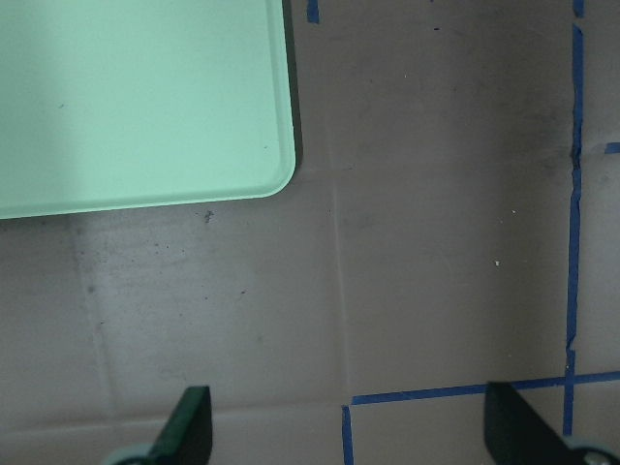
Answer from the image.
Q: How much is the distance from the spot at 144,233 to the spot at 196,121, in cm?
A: 11.8
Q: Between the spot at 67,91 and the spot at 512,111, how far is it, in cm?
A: 40.6
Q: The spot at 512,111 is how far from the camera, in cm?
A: 41.8
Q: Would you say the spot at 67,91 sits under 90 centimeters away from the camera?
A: yes
